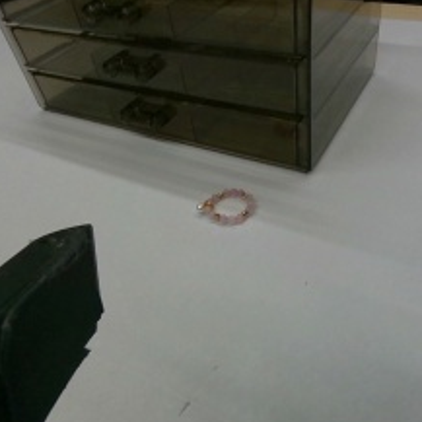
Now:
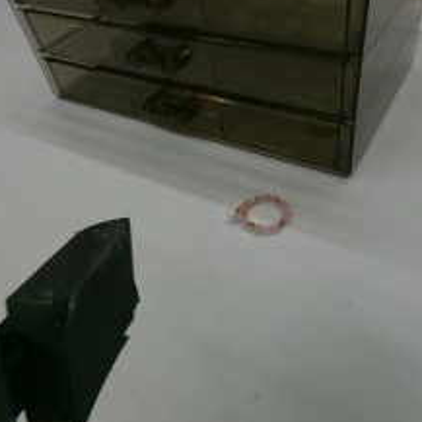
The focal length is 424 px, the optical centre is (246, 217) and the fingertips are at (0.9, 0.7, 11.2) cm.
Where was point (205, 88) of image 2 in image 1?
[176, 94]
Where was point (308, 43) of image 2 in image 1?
[264, 48]
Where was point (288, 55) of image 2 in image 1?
[248, 60]
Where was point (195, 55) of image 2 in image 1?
[166, 63]
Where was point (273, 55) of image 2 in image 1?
[235, 61]
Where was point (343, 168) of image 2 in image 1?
[304, 164]
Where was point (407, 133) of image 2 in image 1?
[367, 133]
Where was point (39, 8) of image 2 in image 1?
[25, 25]
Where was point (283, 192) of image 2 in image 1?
[249, 187]
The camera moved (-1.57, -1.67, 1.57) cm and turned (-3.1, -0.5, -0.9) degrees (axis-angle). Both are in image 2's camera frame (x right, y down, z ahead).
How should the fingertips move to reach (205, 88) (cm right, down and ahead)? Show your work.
In image 1: (176, 94)
Lens distortion: small
Without the rotation = (176, 94) rotated by (3.1, 0.5, 0.9) degrees = (181, 68)
Shift in x = 181 - 205 = -24 px
Pixels from centre = 181 - 246 = -65 px
Depth = (focal length * move right - pixels from centre * move ahead) / shift = (424 * (-1.57) - (-65) * 1.57) / (-24) = (-665.68 - (-102.05)) / (-24) = -563.63 / (-24) = 23.5 cm
Right of the camera = (x - centre x) * depth / focal length = (205 - 246) * 23.5 / 424 = -2.3 cm
Down from the camera = (y - centre y) * depth / focal length = (88 - 217) * 23.5 / 424 = -7.1 cm
Offset = (right, down, depth) - fingertips = (-2.3, -7.1, 23.5) - (0.9, 0.7, 11.2) = (-3.2, -7.8, 12.3) cm
Between the fingers? no
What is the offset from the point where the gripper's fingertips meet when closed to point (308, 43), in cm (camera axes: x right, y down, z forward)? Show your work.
In image 1: (264, 48)
Lens distortion: small
Without the rotation = (264, 48) rotated by (3.1, 0.5, 0.9) degrees = (271, 21)
Shift in x = 271 - 308 = -37 px
Pixels from centre = 271 - 246 = 25 px
Depth = (focal length * move right - pixels from centre * move ahead) / shift = (424 * (-1.57) - 25 * 1.57) / (-37) = (-665.68 - 39.25) / (-37) = -704.93 / (-37) = 19.1 cm
Right of the camera = (x - centre x) * depth / focal length = (308 - 246) * 19.1 / 424 = 2.8 cm
Down from the camera = (y - centre y) * depth / focal length = (43 - 217) * 19.1 / 424 = -7.8 cm
Offset = (right, down, depth) - fingertips = (2.8, -7.8, 19.1) - (0.9, 0.7, 11.2) = (1.9, -8.5, 7.9) cm
Between the fingers? no
